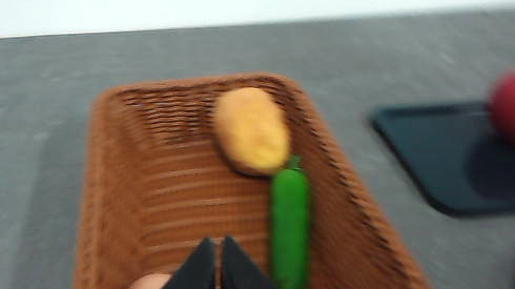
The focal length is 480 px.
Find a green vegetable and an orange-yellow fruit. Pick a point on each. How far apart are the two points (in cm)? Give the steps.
Green vegetable: pixel (291, 221), depth ≈ 34.0 cm
Orange-yellow fruit: pixel (251, 129), depth ≈ 39.3 cm
Offset across the image ≈ 7.1 cm
Depth offset = 39.3 - 34.0 = 5.3 cm
Straight-line distance = √(offset across the image² + depth offset²) = √(7.1² + 5.3²) = 8.9 cm
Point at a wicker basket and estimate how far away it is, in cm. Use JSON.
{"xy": [138, 201], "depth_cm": 39.3}
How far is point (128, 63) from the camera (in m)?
0.64
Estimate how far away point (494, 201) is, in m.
0.41
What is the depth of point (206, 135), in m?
0.47
